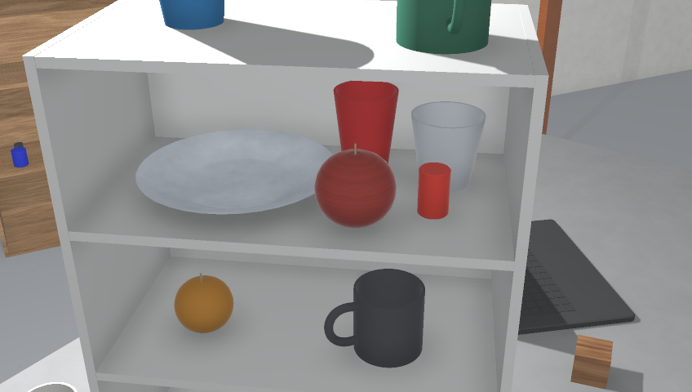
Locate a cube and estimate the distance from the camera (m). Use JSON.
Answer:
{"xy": [592, 362], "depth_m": 1.074}

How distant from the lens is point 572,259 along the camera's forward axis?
1370mm

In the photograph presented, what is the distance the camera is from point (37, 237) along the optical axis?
8.862ft

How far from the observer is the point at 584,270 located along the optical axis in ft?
4.386

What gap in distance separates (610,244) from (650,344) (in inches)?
11.69

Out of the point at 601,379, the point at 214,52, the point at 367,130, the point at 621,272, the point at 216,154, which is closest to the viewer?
the point at 214,52

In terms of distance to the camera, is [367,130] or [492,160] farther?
[492,160]

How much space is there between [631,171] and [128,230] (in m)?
1.286

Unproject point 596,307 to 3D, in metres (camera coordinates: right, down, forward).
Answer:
(0.403, 0.179, 1.240)

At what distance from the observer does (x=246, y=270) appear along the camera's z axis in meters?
1.019

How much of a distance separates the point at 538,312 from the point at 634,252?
11.80 inches

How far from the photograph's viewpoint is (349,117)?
2.701ft

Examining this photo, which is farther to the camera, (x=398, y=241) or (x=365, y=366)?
(x=365, y=366)

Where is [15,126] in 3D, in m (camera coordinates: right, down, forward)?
(-1.146, -0.242, 2.673)

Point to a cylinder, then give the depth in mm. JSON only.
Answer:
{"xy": [433, 190], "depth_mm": 760}

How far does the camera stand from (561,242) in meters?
1.421

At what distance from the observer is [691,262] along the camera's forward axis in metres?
1.381

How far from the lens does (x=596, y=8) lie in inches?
152.69

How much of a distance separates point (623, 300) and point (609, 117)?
263.5cm
